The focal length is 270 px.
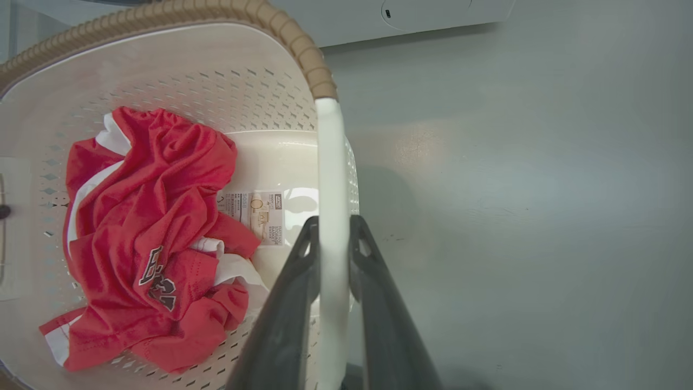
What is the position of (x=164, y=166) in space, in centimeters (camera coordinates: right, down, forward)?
(-15.0, -2.3, 21.8)

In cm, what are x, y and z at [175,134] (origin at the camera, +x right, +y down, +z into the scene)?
(-14.6, -5.1, 22.5)

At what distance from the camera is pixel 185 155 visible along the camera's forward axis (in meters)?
0.230

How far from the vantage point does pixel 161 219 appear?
207mm

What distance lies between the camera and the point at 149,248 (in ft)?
0.654

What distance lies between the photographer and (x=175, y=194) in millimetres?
224

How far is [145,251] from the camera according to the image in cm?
19.8

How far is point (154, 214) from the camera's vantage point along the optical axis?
0.210m

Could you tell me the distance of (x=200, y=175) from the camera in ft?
0.771

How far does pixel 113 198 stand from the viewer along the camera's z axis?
21.6cm

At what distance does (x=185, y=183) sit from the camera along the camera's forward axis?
230 mm

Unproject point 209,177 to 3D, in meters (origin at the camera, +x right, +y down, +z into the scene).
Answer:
(-0.124, -0.015, 0.240)
